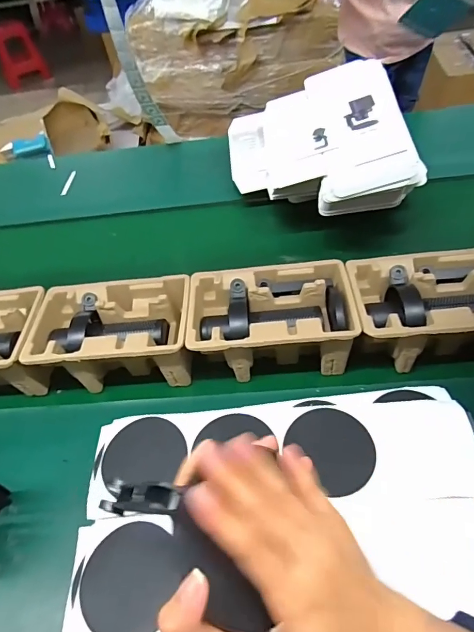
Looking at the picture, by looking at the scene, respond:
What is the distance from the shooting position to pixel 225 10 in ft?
5.582

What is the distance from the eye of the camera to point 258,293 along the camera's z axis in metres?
0.585

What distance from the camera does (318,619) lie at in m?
0.224

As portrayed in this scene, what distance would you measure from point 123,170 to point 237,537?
1.117m

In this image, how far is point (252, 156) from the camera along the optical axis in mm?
917

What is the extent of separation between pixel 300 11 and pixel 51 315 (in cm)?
172.0

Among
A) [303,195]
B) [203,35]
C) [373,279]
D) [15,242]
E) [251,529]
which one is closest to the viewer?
[251,529]

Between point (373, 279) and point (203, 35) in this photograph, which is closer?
point (373, 279)

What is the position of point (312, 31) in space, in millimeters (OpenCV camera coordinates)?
(321, -1207, 1730)

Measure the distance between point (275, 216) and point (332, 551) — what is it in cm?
71.0

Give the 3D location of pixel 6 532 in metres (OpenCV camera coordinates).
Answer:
(-0.284, 0.266, 0.503)

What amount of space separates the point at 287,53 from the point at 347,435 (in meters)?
1.889

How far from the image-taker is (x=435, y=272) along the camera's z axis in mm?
586

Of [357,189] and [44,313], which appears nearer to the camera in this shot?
[44,313]

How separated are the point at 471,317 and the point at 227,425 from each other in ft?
1.046

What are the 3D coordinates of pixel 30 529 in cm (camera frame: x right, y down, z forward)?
(-25.8, 26.6, 50.8)

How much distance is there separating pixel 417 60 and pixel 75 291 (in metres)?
1.318

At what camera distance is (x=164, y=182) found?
1124 mm

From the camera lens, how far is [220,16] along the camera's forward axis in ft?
5.497

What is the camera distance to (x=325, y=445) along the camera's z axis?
0.438 metres

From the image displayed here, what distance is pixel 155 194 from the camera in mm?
1080

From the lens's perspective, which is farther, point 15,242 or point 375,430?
point 15,242

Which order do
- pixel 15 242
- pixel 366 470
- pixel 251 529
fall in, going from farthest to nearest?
pixel 15 242 → pixel 366 470 → pixel 251 529
